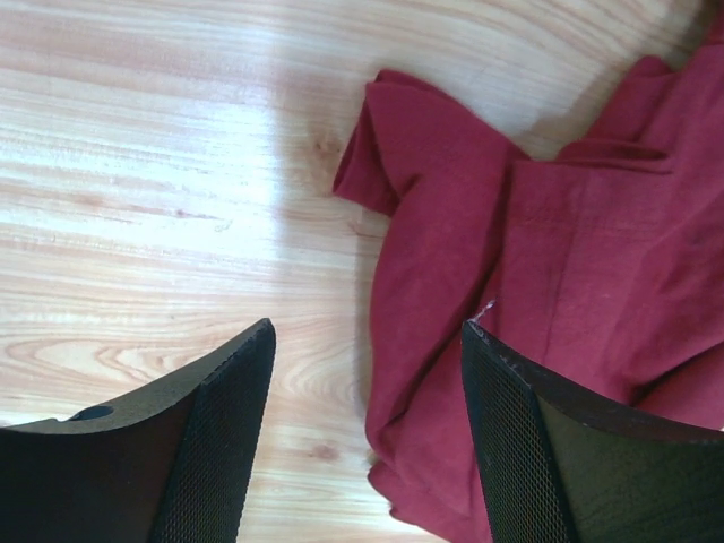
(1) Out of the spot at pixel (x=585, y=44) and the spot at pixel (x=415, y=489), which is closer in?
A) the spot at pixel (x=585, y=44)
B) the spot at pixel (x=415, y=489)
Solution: A) the spot at pixel (x=585, y=44)
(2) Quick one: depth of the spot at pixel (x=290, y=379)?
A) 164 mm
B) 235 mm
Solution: B) 235 mm
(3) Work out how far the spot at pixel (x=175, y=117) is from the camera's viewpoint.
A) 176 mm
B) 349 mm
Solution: A) 176 mm
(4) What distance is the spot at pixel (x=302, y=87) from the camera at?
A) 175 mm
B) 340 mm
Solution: A) 175 mm
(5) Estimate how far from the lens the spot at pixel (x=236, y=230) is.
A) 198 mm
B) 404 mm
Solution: A) 198 mm
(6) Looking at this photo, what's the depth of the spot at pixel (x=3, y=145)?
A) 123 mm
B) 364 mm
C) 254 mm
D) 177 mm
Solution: D) 177 mm
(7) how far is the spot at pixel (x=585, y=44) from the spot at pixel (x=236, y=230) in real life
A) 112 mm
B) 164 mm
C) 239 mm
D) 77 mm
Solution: B) 164 mm
